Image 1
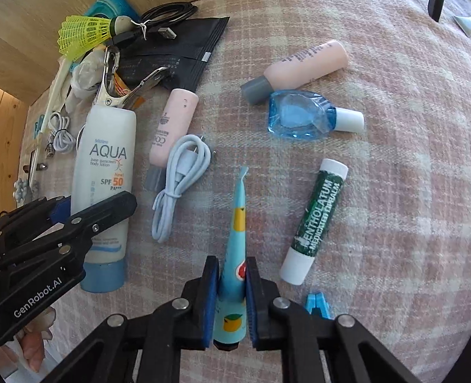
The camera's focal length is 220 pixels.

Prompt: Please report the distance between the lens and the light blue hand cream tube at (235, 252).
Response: around 107 millimetres

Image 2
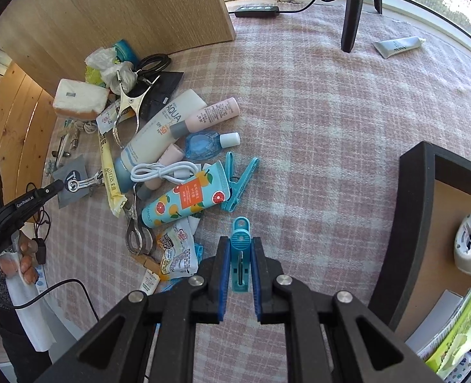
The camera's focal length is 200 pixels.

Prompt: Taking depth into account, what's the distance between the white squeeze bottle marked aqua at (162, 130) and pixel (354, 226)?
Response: around 212 millimetres

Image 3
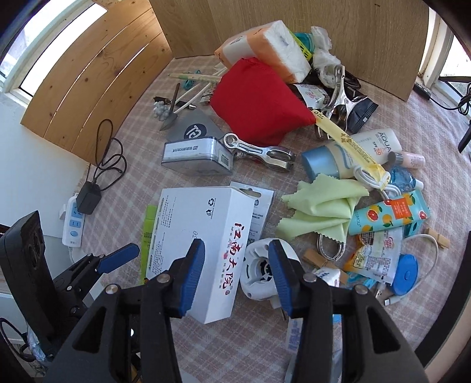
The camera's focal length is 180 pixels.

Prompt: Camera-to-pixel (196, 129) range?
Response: around 263 millimetres

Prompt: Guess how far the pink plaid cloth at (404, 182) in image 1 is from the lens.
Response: around 103 millimetres

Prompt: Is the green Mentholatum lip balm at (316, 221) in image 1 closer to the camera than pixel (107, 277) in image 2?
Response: yes

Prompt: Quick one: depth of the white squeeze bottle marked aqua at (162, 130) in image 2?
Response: around 196 millimetres

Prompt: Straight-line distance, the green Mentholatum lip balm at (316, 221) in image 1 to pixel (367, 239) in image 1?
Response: around 39 millimetres

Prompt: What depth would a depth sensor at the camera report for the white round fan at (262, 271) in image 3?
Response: around 155 millimetres

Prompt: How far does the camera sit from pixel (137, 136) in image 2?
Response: around 203 millimetres

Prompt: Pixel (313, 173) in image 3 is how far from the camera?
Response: around 174 millimetres

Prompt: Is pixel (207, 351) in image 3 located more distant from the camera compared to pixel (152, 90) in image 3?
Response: no

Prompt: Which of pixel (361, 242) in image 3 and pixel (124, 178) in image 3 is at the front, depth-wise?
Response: pixel (361, 242) in image 3

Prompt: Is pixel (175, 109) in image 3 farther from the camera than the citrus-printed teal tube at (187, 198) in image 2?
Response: yes

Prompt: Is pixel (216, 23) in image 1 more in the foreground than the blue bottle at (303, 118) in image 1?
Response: no

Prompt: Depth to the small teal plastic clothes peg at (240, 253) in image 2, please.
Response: around 114 millimetres

